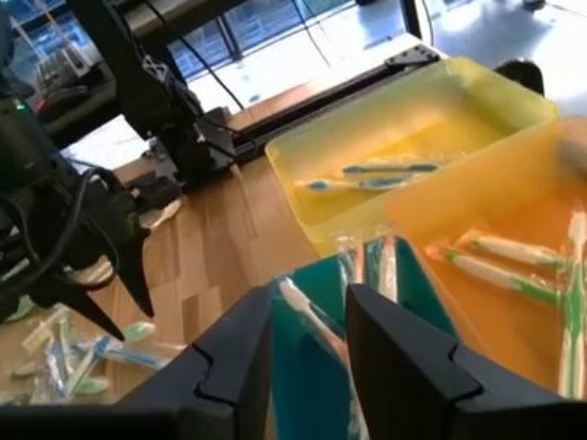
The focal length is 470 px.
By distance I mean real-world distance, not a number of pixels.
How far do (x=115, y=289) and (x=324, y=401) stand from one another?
326 millimetres

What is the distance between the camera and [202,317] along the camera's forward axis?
47.7 centimetres

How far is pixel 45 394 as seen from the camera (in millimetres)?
462

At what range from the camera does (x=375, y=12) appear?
3266 millimetres

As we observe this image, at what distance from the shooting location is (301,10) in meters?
3.436

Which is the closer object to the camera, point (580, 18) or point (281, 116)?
point (281, 116)

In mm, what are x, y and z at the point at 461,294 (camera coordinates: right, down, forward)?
(136, 60, 390)

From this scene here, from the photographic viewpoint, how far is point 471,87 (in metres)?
0.558

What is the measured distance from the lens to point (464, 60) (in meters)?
0.562

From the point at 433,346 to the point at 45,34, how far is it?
374.3 centimetres

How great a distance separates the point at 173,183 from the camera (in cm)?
39.6

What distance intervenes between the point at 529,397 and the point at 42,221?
0.336 meters

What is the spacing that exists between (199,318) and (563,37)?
8.212 feet

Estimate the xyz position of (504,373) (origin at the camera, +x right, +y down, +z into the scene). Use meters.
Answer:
(0.029, 0.021, 0.066)

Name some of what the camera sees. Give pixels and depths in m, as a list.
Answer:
- whitish toothbrush (302,310): 0.359 m

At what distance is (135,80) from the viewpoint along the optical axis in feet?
1.872

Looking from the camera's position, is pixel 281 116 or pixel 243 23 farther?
pixel 243 23

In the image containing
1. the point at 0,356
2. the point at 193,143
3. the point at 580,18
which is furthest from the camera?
the point at 580,18
